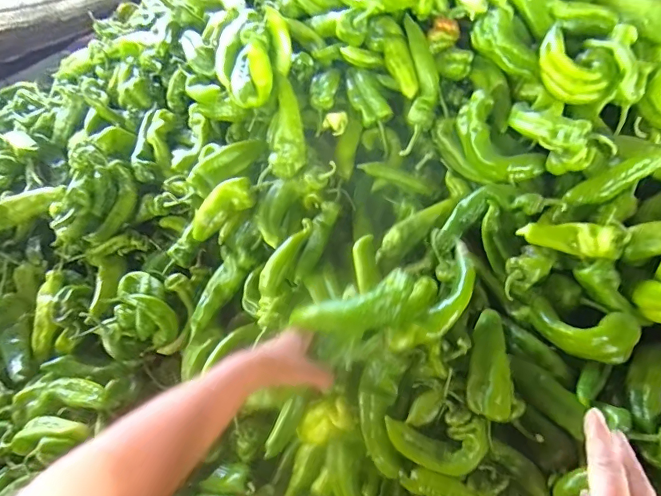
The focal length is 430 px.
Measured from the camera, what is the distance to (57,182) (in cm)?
94.3

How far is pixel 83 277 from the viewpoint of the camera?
0.876m

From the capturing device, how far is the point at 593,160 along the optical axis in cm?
59.8

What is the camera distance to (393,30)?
0.735 meters

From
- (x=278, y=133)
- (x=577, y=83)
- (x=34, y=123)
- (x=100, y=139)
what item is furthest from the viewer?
(x=34, y=123)

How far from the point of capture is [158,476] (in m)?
0.334

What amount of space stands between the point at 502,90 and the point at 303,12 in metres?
0.416

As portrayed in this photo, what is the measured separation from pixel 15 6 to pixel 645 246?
87.97 inches

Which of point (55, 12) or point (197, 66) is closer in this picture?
point (197, 66)

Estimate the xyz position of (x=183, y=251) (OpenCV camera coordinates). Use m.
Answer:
(-0.256, 0.005, 0.754)

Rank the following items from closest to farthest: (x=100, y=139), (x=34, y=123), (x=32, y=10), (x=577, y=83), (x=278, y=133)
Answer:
(x=577, y=83) → (x=278, y=133) → (x=100, y=139) → (x=34, y=123) → (x=32, y=10)

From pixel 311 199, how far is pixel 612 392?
0.517 meters

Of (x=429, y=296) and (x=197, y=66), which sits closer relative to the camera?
(x=429, y=296)

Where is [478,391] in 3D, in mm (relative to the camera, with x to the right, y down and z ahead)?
(178, 173, 519)

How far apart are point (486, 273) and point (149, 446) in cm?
50.9

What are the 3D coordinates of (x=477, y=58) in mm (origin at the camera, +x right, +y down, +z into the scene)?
(244, -315, 717)

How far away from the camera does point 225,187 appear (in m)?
0.672

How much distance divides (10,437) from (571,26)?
3.757 feet

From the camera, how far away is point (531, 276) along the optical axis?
564 millimetres

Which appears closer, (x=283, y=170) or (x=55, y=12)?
(x=283, y=170)

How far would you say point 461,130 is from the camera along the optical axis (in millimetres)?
666

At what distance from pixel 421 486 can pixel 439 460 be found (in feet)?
0.136

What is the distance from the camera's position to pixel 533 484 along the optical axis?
0.528 meters
